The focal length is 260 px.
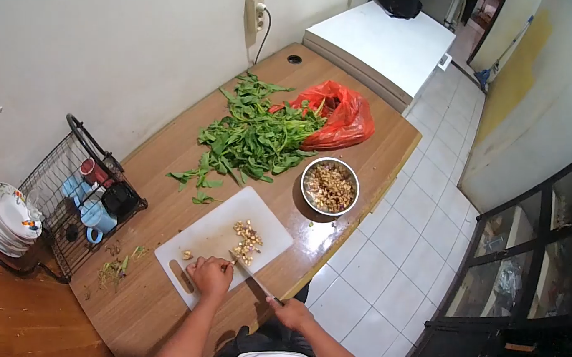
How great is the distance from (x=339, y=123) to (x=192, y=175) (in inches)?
20.29

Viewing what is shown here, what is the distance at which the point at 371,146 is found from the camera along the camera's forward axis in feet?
2.949

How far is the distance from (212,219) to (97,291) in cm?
46.1

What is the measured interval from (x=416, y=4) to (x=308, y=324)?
1808 mm

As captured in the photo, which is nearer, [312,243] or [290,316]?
[290,316]

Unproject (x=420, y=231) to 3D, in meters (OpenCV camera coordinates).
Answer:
(0.939, 0.346, 1.562)

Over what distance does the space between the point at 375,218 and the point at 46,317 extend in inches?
67.11

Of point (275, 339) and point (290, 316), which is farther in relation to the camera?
point (275, 339)

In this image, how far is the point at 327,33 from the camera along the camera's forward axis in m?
1.052

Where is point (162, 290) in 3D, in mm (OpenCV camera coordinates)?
(-356, 334, 638)

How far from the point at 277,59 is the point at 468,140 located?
2.076 metres

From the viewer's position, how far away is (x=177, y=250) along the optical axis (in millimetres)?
689

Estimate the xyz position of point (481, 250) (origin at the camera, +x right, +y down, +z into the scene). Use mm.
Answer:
(1434, 480, 1395)

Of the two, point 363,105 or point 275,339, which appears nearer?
point 275,339

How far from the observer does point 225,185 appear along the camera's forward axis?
0.797 metres

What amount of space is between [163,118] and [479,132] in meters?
2.773

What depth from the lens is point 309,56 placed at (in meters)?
1.088

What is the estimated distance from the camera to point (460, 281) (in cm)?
132.5

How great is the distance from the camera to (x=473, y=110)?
223.8cm

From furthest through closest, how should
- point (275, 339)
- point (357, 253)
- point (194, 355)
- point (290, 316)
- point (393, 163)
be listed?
point (357, 253) → point (393, 163) → point (275, 339) → point (290, 316) → point (194, 355)

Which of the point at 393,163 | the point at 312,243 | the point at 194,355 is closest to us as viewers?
the point at 194,355

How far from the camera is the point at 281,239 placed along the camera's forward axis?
2.462 feet

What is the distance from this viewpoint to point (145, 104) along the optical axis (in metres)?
0.739
